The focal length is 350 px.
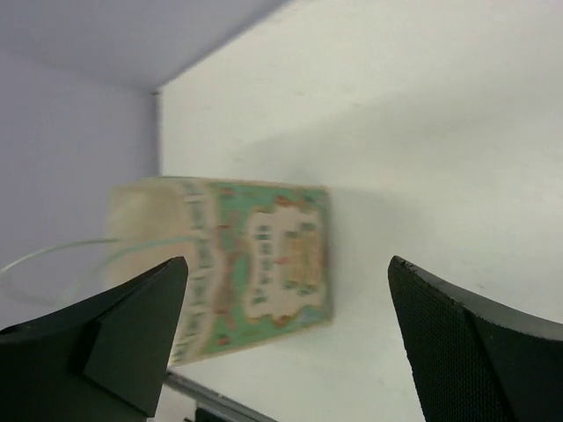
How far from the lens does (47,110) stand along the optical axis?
2.427 ft

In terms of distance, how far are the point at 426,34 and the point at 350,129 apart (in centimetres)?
14.5

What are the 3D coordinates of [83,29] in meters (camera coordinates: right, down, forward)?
(-0.380, -0.346, 0.632)

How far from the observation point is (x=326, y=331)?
1.664 ft

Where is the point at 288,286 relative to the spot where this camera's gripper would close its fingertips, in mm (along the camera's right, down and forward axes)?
(2, 63, 255)

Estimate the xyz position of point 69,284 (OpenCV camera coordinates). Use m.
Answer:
(-0.476, 0.148, 0.745)

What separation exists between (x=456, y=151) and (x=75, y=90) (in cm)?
81.2

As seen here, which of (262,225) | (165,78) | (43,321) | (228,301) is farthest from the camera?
(165,78)

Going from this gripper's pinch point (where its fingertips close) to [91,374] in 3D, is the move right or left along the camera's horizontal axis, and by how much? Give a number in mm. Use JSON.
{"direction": "left", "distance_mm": 44}

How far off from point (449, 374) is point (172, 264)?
10.1 cm

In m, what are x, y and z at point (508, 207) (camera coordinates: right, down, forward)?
(0.226, -0.010, 0.352)

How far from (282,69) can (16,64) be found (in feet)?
1.869

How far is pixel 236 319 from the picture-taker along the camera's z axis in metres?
0.345

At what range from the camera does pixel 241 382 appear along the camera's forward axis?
637 millimetres

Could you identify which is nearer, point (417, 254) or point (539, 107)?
point (539, 107)

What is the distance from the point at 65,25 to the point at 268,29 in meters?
0.368

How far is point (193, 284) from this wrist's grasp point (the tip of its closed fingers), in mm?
171

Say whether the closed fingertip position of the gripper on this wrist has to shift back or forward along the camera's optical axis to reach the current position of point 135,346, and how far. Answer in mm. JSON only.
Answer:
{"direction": "back", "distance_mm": 49}

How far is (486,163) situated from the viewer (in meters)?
0.367

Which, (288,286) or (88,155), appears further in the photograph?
(88,155)

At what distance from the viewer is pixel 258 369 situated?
0.607 m

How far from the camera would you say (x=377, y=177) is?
0.455 m

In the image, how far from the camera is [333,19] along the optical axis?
50.8 cm

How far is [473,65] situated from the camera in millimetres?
377

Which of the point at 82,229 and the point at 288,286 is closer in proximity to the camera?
the point at 288,286

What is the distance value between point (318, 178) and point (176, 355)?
316 mm

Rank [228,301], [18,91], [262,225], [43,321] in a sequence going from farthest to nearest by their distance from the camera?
[18,91] > [262,225] > [228,301] > [43,321]
